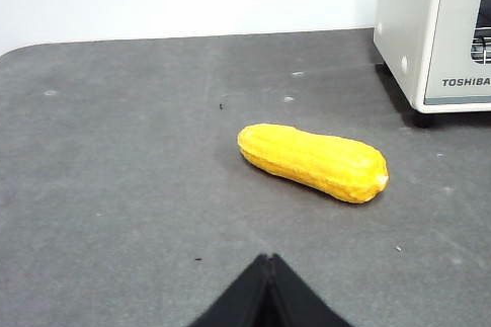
The horizontal offset in the image from the tool tip to the oven is 174 millimeters to the right.
The yellow-orange ribbed vegetable sits 226 millimeters from the gripper's fingertips.
Measured from the camera, the oven is 375 millimeters away.
Aligning the fingers with the oven, as seen in the wrist camera, takes a vertical move of 58 millimeters up.
